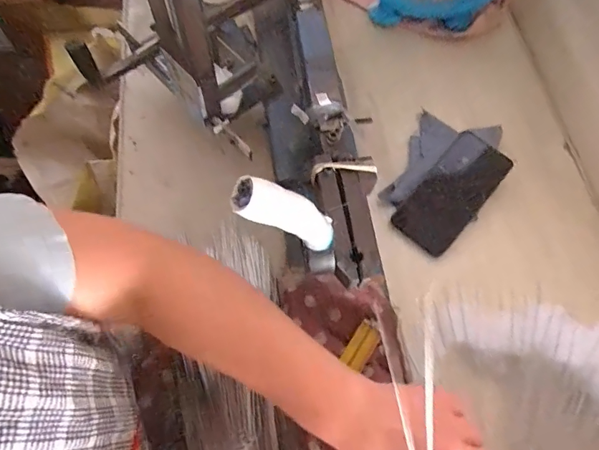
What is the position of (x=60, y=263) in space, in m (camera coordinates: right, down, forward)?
(-0.133, 0.021, 0.238)

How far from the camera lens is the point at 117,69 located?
1.622ft

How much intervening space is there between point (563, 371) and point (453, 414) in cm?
17.7

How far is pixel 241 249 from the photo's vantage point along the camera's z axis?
48.8 cm

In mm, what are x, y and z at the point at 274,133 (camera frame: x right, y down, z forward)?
(-34, -125, 587)

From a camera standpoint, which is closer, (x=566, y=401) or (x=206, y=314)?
(x=206, y=314)

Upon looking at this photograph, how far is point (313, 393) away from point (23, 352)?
0.19 meters

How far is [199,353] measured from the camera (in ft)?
1.01

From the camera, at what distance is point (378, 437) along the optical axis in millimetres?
305

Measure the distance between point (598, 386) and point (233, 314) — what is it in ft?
1.24

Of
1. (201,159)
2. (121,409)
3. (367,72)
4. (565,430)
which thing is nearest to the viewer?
(121,409)

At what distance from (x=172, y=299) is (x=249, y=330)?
6.0cm

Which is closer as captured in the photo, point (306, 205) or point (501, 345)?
point (306, 205)

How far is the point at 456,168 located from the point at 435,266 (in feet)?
0.44

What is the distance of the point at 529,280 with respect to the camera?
0.50 m

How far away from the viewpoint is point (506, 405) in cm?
44.4

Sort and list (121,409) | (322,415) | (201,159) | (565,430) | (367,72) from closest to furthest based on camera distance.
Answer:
(121,409)
(322,415)
(565,430)
(201,159)
(367,72)

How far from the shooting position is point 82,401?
243 mm

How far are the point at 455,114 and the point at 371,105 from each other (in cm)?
12.4

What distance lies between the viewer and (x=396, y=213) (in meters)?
0.53

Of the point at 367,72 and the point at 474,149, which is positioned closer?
the point at 474,149

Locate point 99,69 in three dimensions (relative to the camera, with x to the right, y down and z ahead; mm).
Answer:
(-227, -176, 486)

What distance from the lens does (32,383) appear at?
0.699 feet
